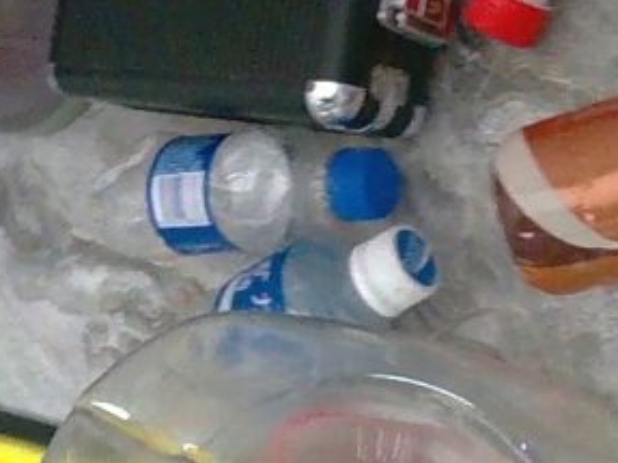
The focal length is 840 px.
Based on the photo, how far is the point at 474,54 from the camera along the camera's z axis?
0.346 meters

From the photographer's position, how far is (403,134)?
1.142ft

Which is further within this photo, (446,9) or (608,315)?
(446,9)

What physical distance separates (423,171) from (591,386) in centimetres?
11.4

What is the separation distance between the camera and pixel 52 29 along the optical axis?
47.6 cm

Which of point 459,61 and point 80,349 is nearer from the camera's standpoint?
point 459,61

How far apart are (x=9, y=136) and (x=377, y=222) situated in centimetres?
33.7

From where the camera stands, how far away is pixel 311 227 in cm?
35.4

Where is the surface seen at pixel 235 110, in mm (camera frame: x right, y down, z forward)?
(-30, -51, 357)

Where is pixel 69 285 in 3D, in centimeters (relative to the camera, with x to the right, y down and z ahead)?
(-14.9, 3.4, 53.4)

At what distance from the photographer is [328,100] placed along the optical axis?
1.039ft

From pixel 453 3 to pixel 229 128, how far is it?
142mm

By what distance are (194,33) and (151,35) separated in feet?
0.099

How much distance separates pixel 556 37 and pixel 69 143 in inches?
13.07

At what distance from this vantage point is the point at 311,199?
0.353 meters

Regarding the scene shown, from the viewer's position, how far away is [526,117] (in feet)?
1.078

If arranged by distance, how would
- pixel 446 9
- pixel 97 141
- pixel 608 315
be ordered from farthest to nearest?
pixel 97 141 → pixel 446 9 → pixel 608 315

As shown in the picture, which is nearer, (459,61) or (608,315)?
(608,315)

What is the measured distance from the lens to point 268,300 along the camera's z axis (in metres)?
0.329

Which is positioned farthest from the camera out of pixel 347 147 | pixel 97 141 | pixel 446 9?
pixel 97 141

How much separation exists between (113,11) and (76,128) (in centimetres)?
14.8

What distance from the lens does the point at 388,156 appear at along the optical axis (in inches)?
13.68

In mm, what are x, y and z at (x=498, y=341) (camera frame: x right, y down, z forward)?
(76, 44, 331)
